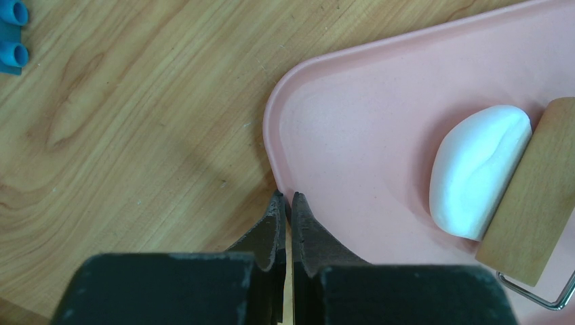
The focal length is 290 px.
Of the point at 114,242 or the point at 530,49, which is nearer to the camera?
the point at 114,242

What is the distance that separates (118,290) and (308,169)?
0.13m

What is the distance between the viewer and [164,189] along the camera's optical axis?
144mm

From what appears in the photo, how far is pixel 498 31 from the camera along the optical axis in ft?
0.54

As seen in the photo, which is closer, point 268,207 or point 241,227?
point 268,207

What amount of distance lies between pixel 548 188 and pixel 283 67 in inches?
5.92

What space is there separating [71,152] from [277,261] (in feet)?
0.39

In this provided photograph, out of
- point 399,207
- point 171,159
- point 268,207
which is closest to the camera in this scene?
point 268,207

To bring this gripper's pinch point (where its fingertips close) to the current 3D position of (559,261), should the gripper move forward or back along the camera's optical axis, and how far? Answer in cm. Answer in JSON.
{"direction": "forward", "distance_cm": 5.3}

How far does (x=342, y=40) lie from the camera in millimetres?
150

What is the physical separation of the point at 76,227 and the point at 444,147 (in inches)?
7.42

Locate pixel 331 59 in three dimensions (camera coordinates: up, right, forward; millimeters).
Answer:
(53, 19, 145)

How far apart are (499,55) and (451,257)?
4.88 inches

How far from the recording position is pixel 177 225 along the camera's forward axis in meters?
0.15

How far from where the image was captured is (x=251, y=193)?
6.03 inches

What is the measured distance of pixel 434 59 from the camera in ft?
0.52

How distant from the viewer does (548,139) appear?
15.4 cm

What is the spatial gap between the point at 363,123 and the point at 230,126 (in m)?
0.07

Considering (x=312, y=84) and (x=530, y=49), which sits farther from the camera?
(x=530, y=49)

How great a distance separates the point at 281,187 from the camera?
14.9cm

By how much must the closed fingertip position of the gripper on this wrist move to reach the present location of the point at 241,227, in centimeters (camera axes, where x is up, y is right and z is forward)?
(-1.6, -2.6, 0.6)

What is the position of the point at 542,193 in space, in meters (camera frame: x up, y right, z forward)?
(-0.015, 0.130, 0.151)

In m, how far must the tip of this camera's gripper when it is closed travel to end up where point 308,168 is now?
0.02

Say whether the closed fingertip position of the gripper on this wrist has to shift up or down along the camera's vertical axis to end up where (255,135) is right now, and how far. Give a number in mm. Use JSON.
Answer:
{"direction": "up", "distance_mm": 32}

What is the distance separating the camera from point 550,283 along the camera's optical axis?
0.20m

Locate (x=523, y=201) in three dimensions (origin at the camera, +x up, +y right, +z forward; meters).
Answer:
(-0.019, 0.124, 0.155)

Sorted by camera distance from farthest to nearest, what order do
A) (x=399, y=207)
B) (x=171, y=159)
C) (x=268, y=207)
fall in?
(x=399, y=207) → (x=171, y=159) → (x=268, y=207)
